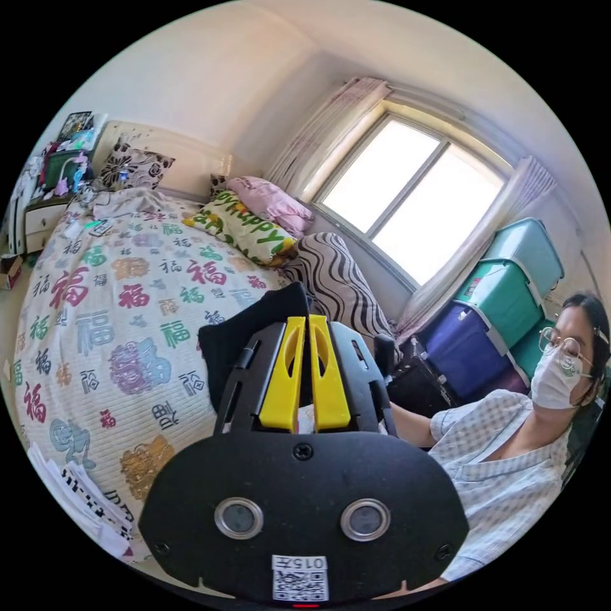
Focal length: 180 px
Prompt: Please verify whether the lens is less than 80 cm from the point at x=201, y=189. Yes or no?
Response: no

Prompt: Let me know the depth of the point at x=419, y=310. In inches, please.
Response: 40.8 in or so.

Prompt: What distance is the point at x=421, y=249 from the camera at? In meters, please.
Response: 1.282 m from the camera.

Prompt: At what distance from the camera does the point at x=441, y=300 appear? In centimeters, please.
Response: Maybe 93.2 cm.

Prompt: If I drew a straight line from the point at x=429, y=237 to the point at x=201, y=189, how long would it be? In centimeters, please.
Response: Just about 222.6 cm.

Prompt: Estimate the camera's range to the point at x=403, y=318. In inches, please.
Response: About 44.1 in.

